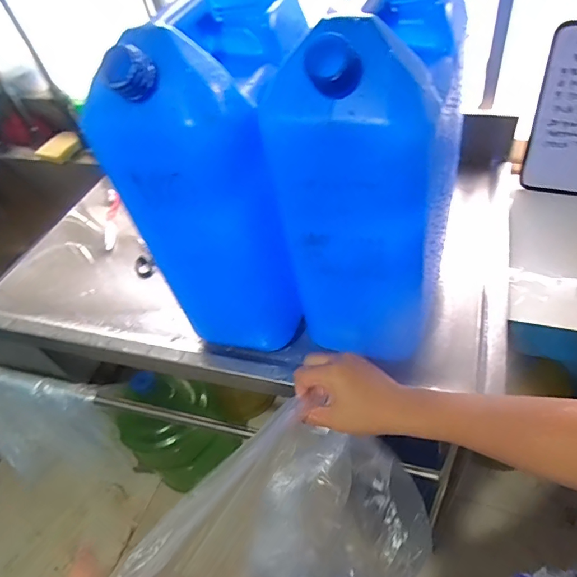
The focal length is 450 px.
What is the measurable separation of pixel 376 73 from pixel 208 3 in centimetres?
24.9

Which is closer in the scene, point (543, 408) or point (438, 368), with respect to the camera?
point (543, 408)

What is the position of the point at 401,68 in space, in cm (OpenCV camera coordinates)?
(9.3, -17.8, 36.1)

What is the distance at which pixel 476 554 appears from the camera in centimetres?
116.2

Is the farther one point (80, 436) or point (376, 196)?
point (80, 436)

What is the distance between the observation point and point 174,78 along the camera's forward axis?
40.9cm

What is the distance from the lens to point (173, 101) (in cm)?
41.3

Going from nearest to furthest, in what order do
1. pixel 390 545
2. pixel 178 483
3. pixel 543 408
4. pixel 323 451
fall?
pixel 543 408 → pixel 323 451 → pixel 390 545 → pixel 178 483

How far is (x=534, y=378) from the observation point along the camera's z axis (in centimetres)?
76.8

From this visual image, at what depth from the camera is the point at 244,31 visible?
50.8cm

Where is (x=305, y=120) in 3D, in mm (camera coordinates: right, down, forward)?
(16, -145, 391)

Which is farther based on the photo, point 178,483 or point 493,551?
point 178,483

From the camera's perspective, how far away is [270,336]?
2.121 ft

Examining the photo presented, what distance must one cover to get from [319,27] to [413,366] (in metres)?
0.43

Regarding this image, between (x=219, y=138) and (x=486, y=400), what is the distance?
350 mm

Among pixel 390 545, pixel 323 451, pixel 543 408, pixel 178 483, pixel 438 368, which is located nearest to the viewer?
pixel 543 408

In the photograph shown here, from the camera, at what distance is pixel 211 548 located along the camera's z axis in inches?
15.22

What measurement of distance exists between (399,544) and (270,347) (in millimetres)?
308

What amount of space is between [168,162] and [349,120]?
0.18m

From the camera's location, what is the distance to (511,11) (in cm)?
76.9

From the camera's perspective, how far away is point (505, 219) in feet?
2.66

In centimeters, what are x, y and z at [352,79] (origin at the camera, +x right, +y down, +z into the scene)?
(5.2, -16.6, 35.8)

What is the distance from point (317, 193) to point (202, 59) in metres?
0.16
